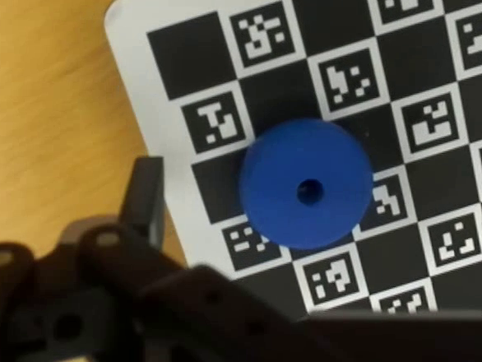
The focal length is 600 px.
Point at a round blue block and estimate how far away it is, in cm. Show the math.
Position in the image: (304, 183)
Edge pixels: (238, 184), (372, 184)
Span in the image = 372 - 238 = 134 px
True span ≈ 3.7 cm
Distance from the camera = focal length · true span / span in the image = 600 · 3.7 / 134 = 16.6 cm
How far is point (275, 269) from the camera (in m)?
0.185
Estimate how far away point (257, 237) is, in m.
0.181
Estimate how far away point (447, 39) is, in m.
0.169
